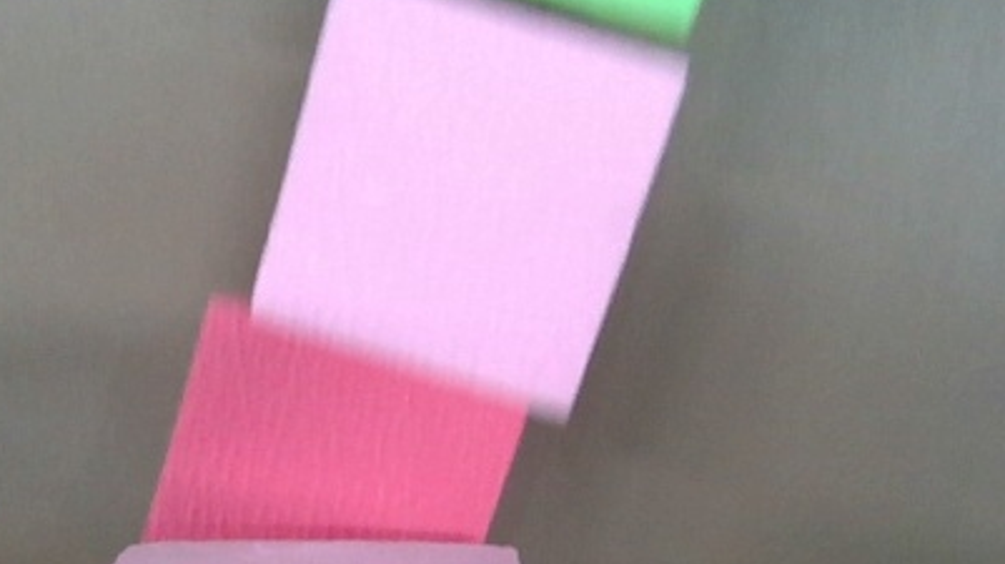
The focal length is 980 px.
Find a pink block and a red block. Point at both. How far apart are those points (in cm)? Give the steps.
Pink block: at (482, 134), depth ≈ 16.0 cm
Red block: at (304, 439), depth ≈ 17.5 cm
Difference across the image ≈ 5.9 cm
Depth difference = 17.5 - 16.0 = 1.5 cm
Total distance = √(difference across the image² + depth difference²) = √(5.9² + 1.5²) = 6.1 cm
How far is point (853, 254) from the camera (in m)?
0.217
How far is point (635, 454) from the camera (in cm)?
23.1
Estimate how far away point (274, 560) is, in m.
0.160
